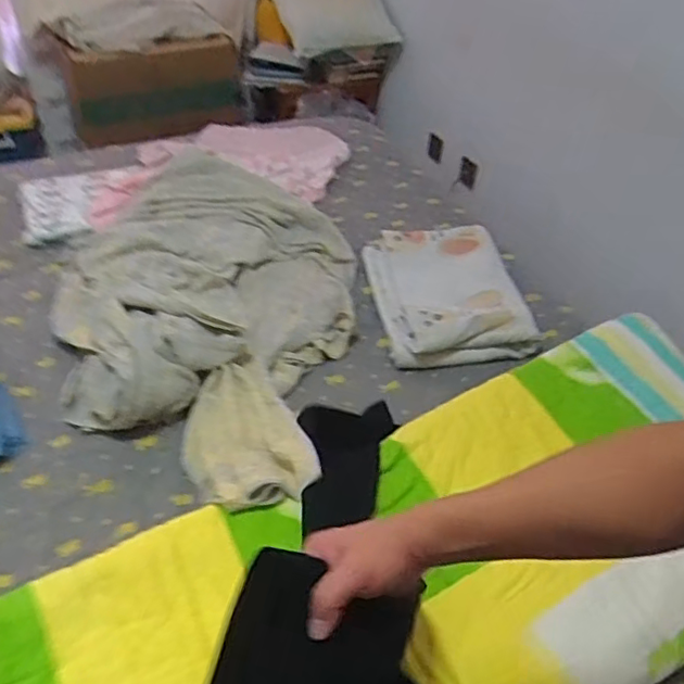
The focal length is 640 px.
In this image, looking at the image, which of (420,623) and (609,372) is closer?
(420,623)

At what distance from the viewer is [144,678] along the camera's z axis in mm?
765

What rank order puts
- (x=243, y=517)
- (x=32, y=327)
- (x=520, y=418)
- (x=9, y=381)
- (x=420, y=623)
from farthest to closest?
(x=32, y=327) > (x=9, y=381) > (x=520, y=418) > (x=243, y=517) > (x=420, y=623)

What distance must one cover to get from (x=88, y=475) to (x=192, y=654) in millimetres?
436

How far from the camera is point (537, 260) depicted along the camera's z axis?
1.726 meters

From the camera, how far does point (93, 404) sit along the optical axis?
1179mm

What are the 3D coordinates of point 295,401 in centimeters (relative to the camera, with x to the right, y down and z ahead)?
(-9.0, 11.5, 124.1)

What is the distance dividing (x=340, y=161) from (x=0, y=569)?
1497 millimetres

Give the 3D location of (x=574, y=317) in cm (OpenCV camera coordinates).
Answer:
(54.5, -5.7, 149.7)

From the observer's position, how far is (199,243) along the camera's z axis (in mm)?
1551

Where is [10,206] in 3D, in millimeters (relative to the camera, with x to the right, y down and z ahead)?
(-896, -365, 1728)

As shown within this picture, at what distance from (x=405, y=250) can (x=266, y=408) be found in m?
0.585

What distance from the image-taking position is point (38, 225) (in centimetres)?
166.5

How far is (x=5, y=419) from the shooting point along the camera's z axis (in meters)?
1.161

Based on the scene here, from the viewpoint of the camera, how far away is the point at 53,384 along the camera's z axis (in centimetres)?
129.0

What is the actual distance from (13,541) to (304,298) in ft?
2.459

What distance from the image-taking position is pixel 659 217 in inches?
65.53

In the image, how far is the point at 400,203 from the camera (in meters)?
1.852

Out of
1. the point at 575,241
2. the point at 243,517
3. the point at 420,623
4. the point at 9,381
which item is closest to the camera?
the point at 420,623

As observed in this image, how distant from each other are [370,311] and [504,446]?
0.533 metres

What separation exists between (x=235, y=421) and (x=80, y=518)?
0.293 metres

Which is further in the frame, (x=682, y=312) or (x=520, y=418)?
(x=682, y=312)

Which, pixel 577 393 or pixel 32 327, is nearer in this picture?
pixel 577 393
